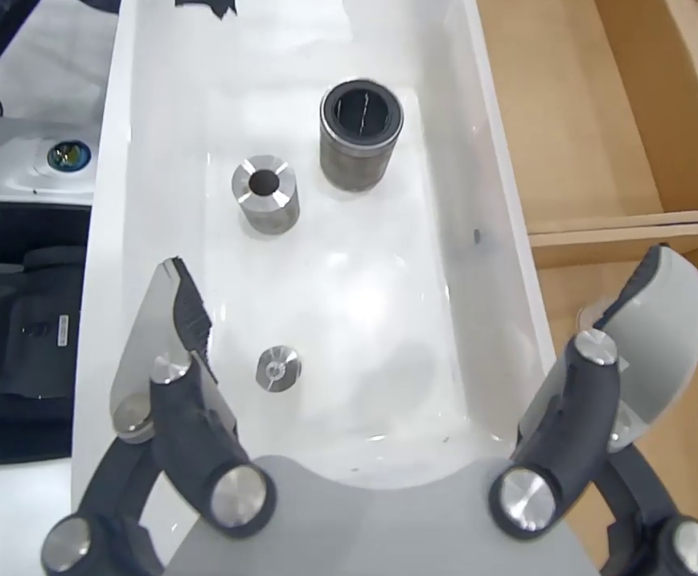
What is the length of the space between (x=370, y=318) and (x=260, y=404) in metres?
0.09

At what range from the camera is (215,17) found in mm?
228

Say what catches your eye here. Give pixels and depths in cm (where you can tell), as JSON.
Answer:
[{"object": "bin", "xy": [496, 161], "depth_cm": 19.6}, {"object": "holed metal cylinder", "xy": [266, 195], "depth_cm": 24.9}, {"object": "large cylinder", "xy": [359, 136]}, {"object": "small metal disc", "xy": [279, 369], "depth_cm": 22.4}]

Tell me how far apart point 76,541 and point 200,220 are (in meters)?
0.23

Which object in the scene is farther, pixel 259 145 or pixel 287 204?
pixel 259 145

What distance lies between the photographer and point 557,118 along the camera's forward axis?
0.30 metres

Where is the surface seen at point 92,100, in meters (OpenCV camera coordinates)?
(-0.586, -0.422, 0.868)

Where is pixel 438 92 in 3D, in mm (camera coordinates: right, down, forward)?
(64, -145, 265)

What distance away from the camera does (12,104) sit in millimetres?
859

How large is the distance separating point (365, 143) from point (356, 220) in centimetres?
7.4

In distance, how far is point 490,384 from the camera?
24.3 cm

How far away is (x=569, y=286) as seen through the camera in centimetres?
28.3

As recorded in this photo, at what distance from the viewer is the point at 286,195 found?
0.769 feet

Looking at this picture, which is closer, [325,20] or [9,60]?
[325,20]

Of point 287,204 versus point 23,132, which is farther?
point 23,132

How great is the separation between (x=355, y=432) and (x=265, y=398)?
0.205 ft

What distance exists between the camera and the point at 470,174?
0.23 meters

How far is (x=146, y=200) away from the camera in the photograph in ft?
0.69
